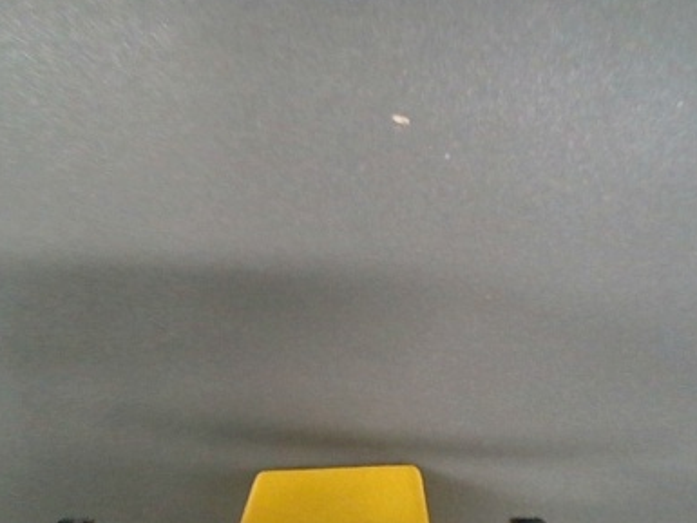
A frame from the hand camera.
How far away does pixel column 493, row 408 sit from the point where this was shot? Roughly 20.7 cm.
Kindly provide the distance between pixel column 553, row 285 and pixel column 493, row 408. Roughly 4.0 cm.
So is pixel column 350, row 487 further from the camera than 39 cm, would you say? No.
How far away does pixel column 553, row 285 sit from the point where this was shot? Roughly 20.2 cm.
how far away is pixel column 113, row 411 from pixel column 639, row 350 Roughly 15.7 cm.
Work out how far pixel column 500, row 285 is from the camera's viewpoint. Roughly 20.2 cm.
